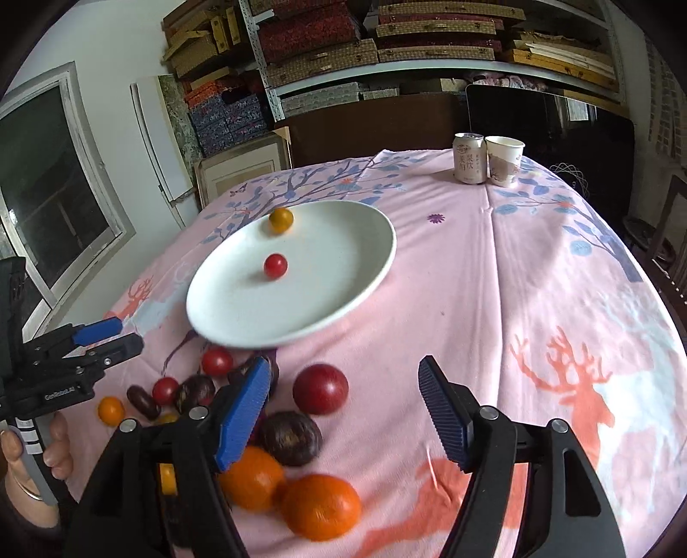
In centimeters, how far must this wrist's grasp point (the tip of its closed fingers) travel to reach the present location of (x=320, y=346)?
10.4

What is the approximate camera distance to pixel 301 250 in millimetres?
343

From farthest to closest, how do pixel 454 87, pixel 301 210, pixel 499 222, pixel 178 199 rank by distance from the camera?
pixel 178 199, pixel 454 87, pixel 301 210, pixel 499 222

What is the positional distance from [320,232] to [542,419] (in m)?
0.336

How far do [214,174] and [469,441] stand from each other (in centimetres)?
163.3

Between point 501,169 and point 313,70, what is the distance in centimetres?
106.0

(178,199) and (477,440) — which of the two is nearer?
(477,440)

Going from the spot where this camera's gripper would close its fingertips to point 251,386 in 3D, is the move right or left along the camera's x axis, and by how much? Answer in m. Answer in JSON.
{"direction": "left", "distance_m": 0.038}

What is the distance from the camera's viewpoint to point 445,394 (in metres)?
0.085

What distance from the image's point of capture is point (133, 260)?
3.414 feet

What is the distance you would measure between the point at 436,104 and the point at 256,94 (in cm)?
93.9

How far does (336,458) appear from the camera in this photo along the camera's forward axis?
0.502 ft

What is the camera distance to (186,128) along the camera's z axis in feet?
3.922

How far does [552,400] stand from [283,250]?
349 mm

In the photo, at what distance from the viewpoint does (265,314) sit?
10.61 inches

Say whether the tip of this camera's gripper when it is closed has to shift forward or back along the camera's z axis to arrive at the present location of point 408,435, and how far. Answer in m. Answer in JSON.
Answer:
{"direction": "forward", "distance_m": 0.025}

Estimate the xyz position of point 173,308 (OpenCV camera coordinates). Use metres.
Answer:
(-0.251, 0.024, 0.327)

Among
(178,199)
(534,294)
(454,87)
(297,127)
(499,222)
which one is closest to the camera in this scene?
(534,294)

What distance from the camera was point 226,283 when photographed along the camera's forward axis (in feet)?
1.071

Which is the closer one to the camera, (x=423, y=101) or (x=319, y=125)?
(x=423, y=101)

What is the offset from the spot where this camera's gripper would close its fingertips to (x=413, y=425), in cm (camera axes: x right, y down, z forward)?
(4.5, 5.4, 3.0)

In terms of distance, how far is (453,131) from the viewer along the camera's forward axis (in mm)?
951

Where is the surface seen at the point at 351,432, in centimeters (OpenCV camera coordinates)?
(0.4, 9.7, 16.7)

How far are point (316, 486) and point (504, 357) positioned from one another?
0.163 m

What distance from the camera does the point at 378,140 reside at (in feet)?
3.529

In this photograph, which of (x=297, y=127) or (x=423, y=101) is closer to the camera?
(x=423, y=101)

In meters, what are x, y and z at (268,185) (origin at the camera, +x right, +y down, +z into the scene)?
(-0.200, -0.278, 0.627)
